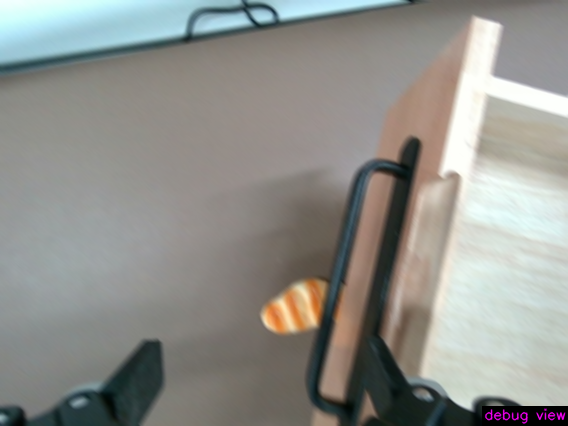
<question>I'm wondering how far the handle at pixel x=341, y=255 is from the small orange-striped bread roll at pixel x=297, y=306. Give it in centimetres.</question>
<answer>24</answer>
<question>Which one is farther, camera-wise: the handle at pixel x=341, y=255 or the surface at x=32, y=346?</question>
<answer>surface at x=32, y=346</answer>
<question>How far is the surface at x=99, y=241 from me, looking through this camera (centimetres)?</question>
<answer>46</answer>
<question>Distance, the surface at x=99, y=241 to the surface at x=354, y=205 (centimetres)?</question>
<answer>38</answer>
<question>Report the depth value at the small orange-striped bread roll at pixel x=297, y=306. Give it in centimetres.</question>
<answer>44</answer>
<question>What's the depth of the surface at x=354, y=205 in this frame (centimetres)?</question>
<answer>23</answer>
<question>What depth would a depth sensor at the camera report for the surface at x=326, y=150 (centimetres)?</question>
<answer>49</answer>
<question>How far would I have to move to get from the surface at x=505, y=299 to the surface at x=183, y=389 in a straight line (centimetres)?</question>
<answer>40</answer>
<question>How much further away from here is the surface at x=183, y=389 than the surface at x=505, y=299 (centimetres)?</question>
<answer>17</answer>
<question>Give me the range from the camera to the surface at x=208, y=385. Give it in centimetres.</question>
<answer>46</answer>
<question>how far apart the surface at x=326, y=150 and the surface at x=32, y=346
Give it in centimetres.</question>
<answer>47</answer>
